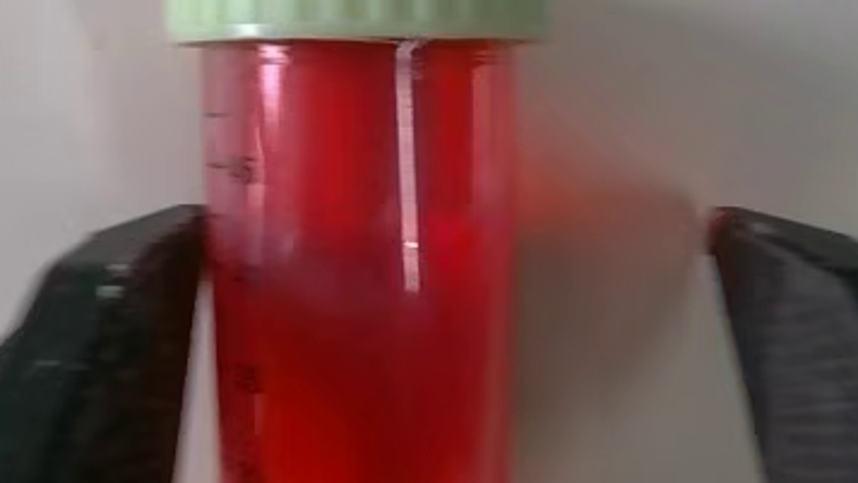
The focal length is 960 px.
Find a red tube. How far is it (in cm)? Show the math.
Location: (361, 154)
Endpoints: (219, 396), (505, 388)
Span in the image = √((505 - 219)² + (396 - 388)²) = 286 px
True span ≈ 2.8 cm
Distance from the camera = focal length · true span / span in the image = 960 · 2.8 / 286 = 9.4 cm
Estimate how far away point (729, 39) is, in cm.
10.6
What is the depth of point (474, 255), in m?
0.091
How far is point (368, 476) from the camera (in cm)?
8.9
